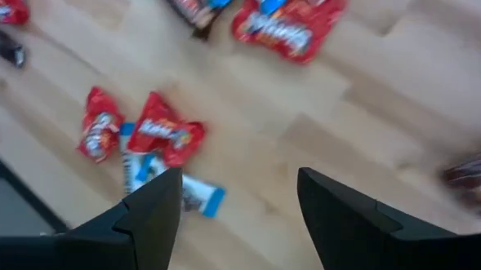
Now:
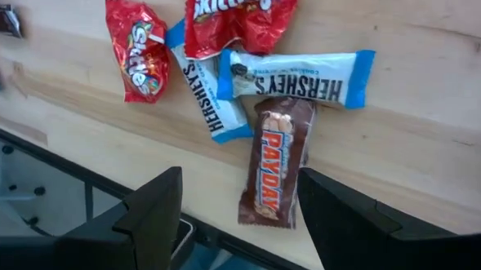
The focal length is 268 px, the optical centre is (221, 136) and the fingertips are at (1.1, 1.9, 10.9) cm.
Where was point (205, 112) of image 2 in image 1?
[125, 182]
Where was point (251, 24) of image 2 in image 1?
[169, 150]
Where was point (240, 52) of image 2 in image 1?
[159, 159]
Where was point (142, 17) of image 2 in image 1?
[110, 110]
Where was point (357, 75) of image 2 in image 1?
[212, 200]
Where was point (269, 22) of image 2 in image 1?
[178, 153]
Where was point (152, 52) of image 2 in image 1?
[107, 133]
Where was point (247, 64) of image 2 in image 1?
[158, 169]
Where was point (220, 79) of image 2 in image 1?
[142, 169]
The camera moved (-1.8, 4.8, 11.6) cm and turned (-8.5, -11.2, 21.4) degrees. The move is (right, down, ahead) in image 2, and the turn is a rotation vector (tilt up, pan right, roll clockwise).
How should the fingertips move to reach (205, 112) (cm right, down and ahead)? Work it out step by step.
In image 1: (125, 182)
Lens distortion: small
Corrected for the turn = (125, 182) rotated by (8.5, 11.2, -21.4) degrees = (196, 162)
Parallax in y = 162 - 112 = 50 px
Pixels from centre = 162 - 136 = 26 px
Depth = (focal length * move down - pixels from centre * move ahead) / parallax = (268 * 4.8 - 26 * 11.6) / 50 = (1286.4 - 301.6) / 50 = 984.8 / 50 = 19.7 cm
Right of the camera = (x - centre x) * depth / focal length = (205 - 221) * 19.7 / 268 = -1.2 cm
Down from the camera = (y - centre y) * depth / focal length = (112 - 136) * 19.7 / 268 = -1.8 cm
From the fingertips = (right, down, depth) - fingertips = (-1.2, -1.8, 19.7) - (1.1, 1.9, 10.9) = (-2.3, -3.7, 8.8) cm
Is that point where the fingertips would close? no
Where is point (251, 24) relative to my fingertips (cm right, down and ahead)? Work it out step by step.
In image 1: (169, 150)
Lens distortion: small
Corrected for the turn = (169, 150) rotated by (8.5, 11.2, -21.4) degrees = (222, 119)
Parallax in y = 119 - 24 = 95 px
Pixels from centre = 119 - 136 = -17 px
Depth = (focal length * move down - pixels from centre * move ahead) / parallax = (268 * 4.8 - (-17) * 11.6) / 95 = (1286.4 - (-197.2)) / 95 = 1483.6 / 95 = 15.6 cm
Right of the camera = (x - centre x) * depth / focal length = (251 - 221) * 15.6 / 268 = 1.7 cm
Down from the camera = (y - centre y) * depth / focal length = (24 - 136) * 15.6 / 268 = -6.5 cm
From the fingertips = (right, down, depth) - fingertips = (1.7, -6.5, 15.6) - (1.1, 1.9, 10.9) = (0.6, -8.4, 4.7) cm
Is that point where the fingertips would close? no
